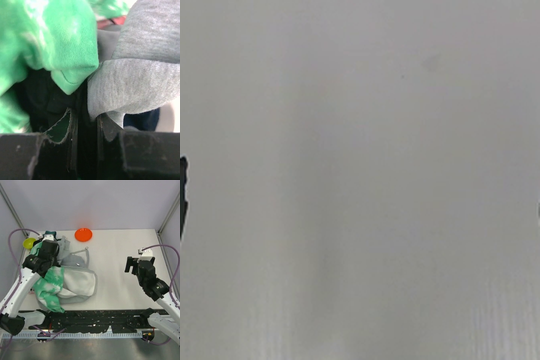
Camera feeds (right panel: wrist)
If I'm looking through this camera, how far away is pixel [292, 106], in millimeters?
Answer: 392 mm
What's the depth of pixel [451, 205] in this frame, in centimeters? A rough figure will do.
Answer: 38 cm
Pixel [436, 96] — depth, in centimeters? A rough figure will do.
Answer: 39 cm
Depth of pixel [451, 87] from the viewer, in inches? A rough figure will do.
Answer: 16 in
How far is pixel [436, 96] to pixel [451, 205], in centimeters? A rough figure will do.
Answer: 7 cm
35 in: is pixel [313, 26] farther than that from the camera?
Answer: no
